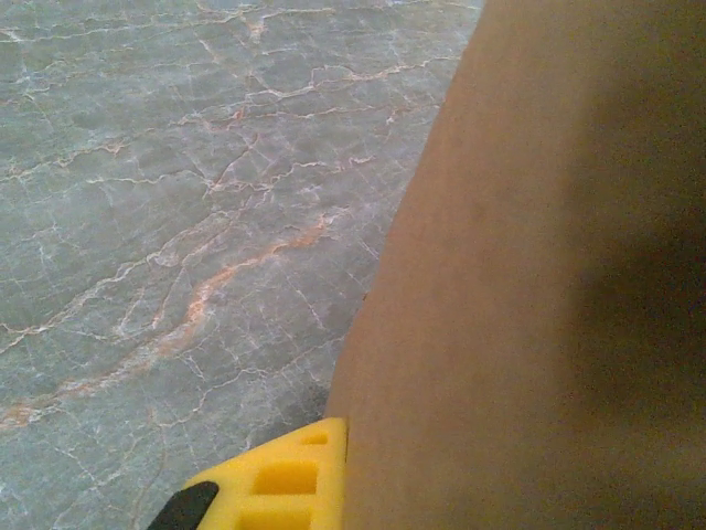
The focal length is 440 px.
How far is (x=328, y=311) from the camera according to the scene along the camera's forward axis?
0.206 meters

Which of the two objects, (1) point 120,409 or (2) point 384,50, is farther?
(2) point 384,50

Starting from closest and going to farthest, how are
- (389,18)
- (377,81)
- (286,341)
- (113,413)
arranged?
(113,413), (286,341), (377,81), (389,18)

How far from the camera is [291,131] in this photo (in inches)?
9.98

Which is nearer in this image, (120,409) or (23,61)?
(120,409)

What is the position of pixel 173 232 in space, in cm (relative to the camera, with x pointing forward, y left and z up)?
(20.6, 8.3, 1.6)

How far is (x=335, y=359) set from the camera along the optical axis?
19.6cm

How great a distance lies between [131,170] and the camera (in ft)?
0.709

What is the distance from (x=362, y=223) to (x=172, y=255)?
0.097 m

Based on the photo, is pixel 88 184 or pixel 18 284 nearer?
pixel 18 284

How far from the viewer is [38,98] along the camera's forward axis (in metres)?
0.222

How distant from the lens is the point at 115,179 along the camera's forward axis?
8.33 inches

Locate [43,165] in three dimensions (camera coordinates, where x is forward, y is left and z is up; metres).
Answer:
(0.206, 0.146, 0.048)

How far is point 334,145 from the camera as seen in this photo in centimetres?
25.7

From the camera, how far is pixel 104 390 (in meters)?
0.168

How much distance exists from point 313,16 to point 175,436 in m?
0.288

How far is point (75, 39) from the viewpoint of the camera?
0.812 ft

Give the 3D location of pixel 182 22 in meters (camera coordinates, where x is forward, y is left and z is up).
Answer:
(0.275, 0.106, 0.156)

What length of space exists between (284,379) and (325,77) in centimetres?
19.8

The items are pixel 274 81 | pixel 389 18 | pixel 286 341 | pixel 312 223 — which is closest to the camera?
pixel 286 341

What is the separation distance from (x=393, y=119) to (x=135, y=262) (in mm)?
177

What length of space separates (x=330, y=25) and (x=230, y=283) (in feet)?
0.707

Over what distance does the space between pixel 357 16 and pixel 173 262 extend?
241mm
